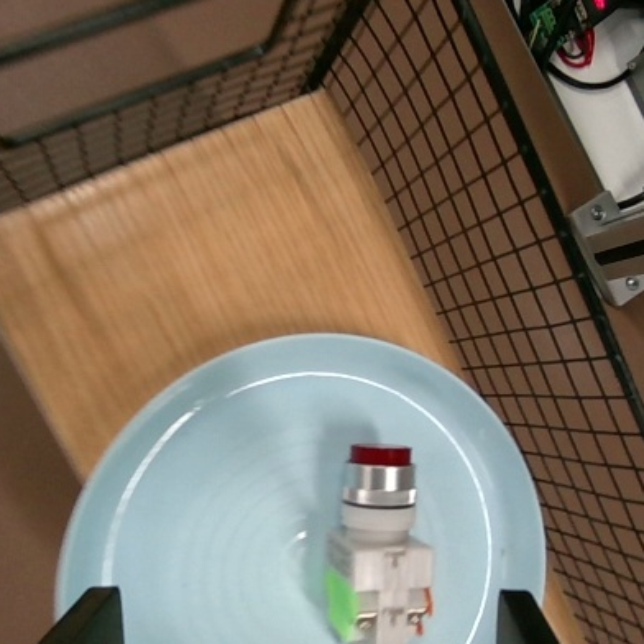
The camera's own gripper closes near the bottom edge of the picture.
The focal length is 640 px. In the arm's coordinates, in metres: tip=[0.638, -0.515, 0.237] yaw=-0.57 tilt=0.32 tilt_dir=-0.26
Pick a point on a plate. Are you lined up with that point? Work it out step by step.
Plate: pixel (207, 510)
Spot straight below the gripper: (256, 549)
Offset right in the picture ≈ -0.018 m
Offset up in the picture ≈ 0.017 m
Picture right, in the arm's axes = (cos(yaw), sin(yaw)) = (cos(-0.57), sin(-0.57)) = (0.842, -0.540)
Picture up, in the arm's axes = (-sin(yaw), cos(yaw)) = (0.540, 0.842)
Move = offset right · picture right + offset up · picture up = -0.018 · (0.842, -0.540) + 0.017 · (0.540, 0.842) = (-0.006, 0.024) m
Goal = tip + move = (0.638, -0.515) + (-0.006, 0.024) = (0.632, -0.491) m
Length of the move = √((-0.006)² + 0.024²) = 0.025 m
Lined up (within 0.02 m)? 0.025 ≥ 0.02, so no
